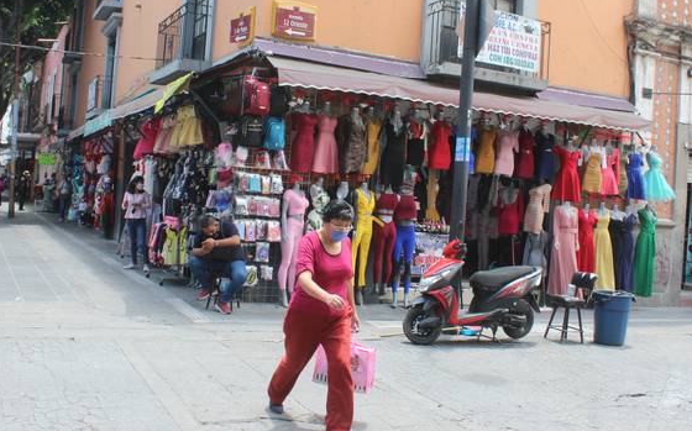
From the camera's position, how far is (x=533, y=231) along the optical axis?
40.1 feet

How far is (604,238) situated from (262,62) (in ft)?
21.9

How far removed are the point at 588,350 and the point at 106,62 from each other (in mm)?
17390

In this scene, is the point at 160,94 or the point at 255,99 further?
the point at 160,94

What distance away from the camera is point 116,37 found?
21129mm

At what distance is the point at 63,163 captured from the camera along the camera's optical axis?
27.4 metres

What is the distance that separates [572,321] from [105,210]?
12.3 metres

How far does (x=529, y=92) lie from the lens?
1245cm

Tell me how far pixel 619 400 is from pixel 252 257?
5425mm

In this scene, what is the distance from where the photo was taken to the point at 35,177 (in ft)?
135

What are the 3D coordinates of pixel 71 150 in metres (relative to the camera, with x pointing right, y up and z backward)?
(-9.47, 2.26, -25.96)

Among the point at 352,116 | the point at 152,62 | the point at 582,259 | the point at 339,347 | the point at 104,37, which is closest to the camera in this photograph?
the point at 339,347

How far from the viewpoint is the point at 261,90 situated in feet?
32.6

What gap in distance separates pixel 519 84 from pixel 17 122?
3948 cm

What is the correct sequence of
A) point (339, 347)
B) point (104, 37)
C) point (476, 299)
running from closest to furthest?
point (339, 347), point (476, 299), point (104, 37)

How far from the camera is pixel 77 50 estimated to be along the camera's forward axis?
27891 mm

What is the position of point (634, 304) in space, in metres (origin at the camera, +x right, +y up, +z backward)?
(5.30, -1.63, -13.91)

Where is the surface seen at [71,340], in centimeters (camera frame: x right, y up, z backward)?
(-274, -124, -761)

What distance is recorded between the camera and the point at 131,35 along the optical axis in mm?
19138

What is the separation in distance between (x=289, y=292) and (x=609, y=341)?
14.3ft

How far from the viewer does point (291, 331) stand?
17.2 ft

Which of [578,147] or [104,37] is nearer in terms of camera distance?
[578,147]

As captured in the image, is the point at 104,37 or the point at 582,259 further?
the point at 104,37
